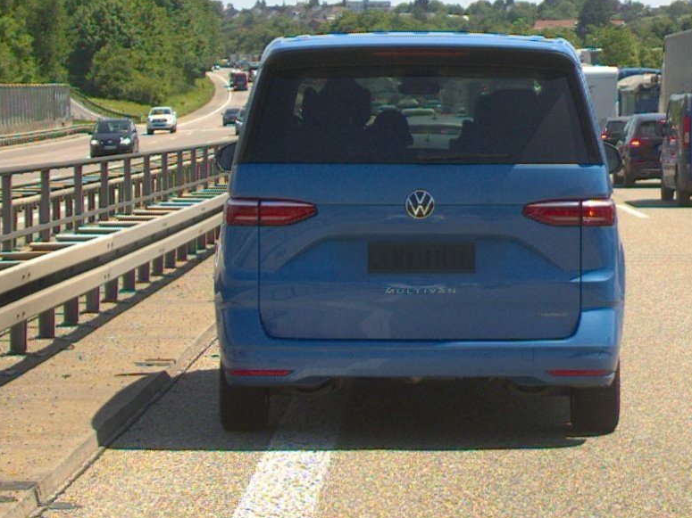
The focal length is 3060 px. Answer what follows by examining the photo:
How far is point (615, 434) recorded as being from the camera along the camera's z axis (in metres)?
14.0

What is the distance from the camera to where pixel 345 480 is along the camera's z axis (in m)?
12.7

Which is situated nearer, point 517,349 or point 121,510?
point 121,510

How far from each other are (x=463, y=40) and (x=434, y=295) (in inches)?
47.9

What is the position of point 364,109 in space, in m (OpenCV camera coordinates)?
(0.09, -0.72, 14.87)

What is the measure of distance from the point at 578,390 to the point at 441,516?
1.95 m

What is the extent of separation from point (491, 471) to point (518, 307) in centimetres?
86

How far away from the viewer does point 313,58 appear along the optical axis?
44.1ft

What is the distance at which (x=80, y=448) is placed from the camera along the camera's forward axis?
13081 mm

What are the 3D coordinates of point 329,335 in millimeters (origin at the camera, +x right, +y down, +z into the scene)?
(-69, 334, 13430)

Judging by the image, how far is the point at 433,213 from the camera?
43.8 feet

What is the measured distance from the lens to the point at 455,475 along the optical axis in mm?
12817

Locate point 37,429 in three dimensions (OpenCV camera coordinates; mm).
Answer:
(-1388, 758, 13851)

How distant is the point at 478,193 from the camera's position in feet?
43.9

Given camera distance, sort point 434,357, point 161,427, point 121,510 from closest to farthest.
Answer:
1. point 121,510
2. point 434,357
3. point 161,427

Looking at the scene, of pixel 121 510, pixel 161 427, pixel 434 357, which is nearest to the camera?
pixel 121 510

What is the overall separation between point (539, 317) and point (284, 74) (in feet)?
5.13

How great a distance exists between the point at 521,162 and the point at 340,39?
1.09 m

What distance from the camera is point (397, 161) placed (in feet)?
44.0

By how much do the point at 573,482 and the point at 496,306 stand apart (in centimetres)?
110

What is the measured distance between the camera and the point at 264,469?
13.0m

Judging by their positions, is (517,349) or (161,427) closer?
(517,349)
